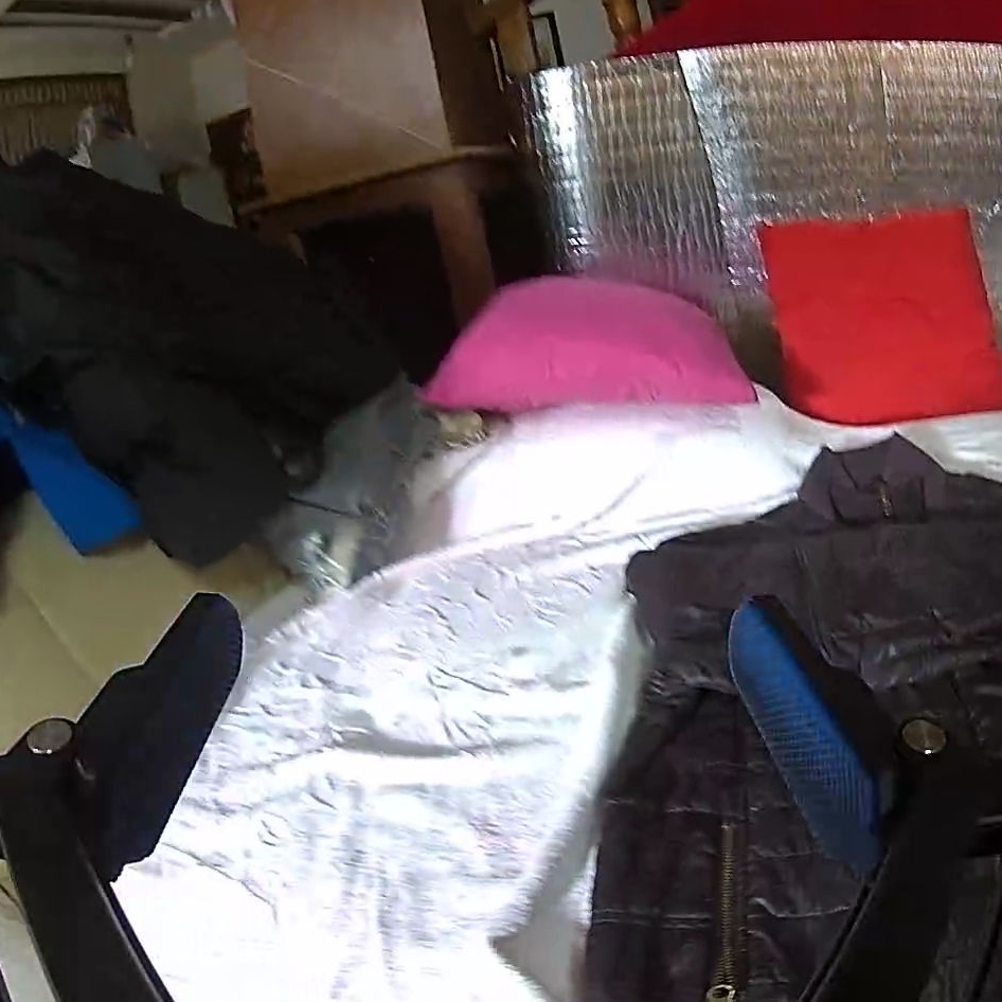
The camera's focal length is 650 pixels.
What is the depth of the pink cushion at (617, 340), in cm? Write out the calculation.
Physical size ≈ 34.5 cm
Opposite edges: (452, 347), (725, 337)
Size in the image = √((725 − 452)² + (347 − 337)²) = 273 px
Depth = focal length × physical size ÷ size in the image = 650 × 34.5 ÷ 273 = 82.1 cm
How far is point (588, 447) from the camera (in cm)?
77.9
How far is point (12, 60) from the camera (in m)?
3.01
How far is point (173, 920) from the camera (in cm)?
31.5
